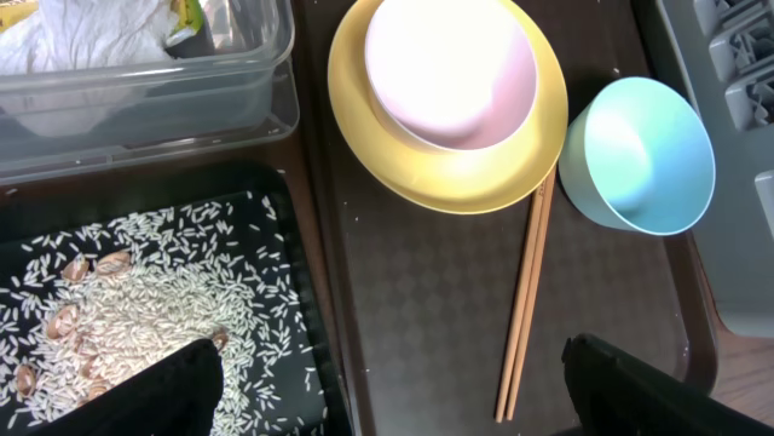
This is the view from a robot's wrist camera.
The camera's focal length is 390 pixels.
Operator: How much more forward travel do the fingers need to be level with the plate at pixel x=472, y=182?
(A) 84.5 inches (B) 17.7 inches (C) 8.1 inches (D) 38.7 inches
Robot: C
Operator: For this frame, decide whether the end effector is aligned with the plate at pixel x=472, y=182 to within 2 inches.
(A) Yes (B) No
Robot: B
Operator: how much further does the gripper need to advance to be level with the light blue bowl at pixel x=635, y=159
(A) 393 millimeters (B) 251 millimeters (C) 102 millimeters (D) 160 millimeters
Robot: B
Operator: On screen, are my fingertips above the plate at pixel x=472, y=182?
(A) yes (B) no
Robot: B
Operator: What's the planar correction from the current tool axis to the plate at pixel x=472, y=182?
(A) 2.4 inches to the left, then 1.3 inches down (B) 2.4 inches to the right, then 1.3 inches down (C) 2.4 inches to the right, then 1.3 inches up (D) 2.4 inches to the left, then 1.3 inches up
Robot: B
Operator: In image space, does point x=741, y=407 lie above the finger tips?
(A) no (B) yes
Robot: A
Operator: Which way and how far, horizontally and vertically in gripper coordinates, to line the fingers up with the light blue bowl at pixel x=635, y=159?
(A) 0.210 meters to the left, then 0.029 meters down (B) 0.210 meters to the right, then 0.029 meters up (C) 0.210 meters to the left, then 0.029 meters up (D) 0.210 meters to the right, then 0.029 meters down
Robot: D
